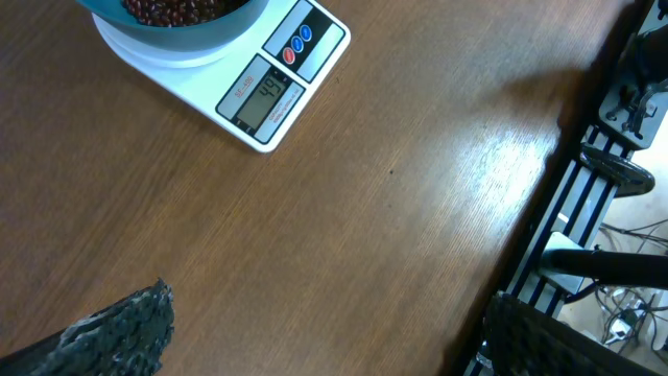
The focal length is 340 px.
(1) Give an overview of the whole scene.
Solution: A brown tabletop fills most of the view, with a white digital scale near the top holding a teal bowl of dark reddish-brown beans or similar small pieces. Dark gripper fingers reach in from the bottom corners. Along the right side there is a metal rail with black parts attached, and some cables lie beyond it.
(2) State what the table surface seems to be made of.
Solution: The table surface looks like brown wood or a wood-grain laminate.
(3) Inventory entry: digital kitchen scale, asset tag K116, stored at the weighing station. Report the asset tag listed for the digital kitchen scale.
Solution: The listed asset tag is K116.
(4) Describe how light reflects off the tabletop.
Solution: A bright, glossy patch of light reflects off the right side of the tabletop.
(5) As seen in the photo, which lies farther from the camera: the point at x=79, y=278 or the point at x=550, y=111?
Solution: The point at x=550, y=111
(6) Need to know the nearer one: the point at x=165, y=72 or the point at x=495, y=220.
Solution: The point at x=165, y=72
